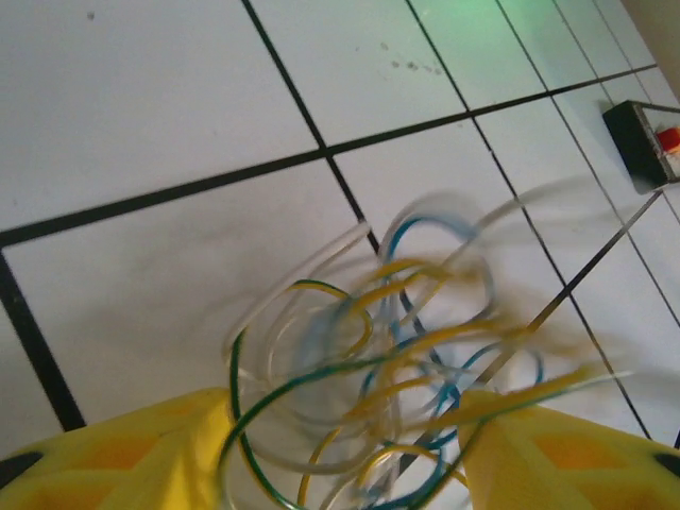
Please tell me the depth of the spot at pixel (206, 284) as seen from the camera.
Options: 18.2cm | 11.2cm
11.2cm
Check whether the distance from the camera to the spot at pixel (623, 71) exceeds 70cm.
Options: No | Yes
No
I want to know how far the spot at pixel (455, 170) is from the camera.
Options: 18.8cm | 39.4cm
18.8cm
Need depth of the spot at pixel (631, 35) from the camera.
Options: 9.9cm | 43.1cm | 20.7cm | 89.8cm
43.1cm
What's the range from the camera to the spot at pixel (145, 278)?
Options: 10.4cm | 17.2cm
10.4cm
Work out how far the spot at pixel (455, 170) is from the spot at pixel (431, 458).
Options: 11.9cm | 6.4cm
11.9cm
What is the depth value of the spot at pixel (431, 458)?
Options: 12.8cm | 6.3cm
12.8cm
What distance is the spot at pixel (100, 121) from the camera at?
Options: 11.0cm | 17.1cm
11.0cm
